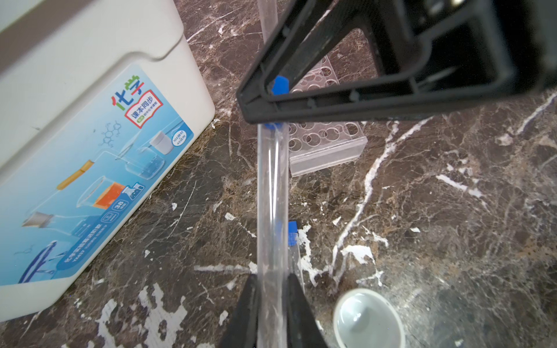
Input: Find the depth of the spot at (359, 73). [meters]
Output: 0.255m.
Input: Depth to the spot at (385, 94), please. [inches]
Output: 2.3in.
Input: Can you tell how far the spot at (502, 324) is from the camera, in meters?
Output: 0.152m.
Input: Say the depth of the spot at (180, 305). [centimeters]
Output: 18.7cm.
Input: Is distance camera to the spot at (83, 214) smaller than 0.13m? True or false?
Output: False.
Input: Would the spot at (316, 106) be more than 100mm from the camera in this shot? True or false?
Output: False.
